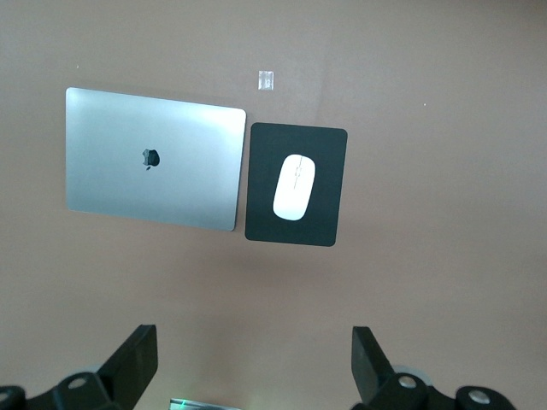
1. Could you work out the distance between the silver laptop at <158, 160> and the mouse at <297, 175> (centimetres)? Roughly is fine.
24 centimetres
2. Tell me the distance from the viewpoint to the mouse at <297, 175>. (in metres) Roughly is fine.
0.57 metres
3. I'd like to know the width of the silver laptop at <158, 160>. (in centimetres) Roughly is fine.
21 centimetres
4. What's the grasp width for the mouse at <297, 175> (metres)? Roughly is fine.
0.06 metres
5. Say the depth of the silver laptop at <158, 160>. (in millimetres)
567 millimetres
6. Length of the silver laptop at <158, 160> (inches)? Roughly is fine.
12 inches
